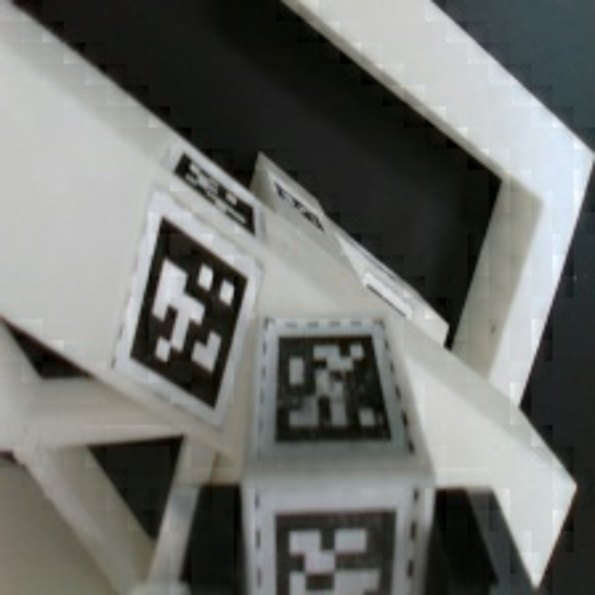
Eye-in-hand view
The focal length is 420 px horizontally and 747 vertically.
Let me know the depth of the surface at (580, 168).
18.0 cm.
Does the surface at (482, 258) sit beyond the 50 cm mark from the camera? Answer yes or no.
No.
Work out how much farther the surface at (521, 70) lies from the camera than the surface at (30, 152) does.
10.1 cm.
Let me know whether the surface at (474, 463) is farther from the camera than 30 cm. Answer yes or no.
No.
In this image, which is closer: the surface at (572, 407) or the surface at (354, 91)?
The surface at (354, 91).
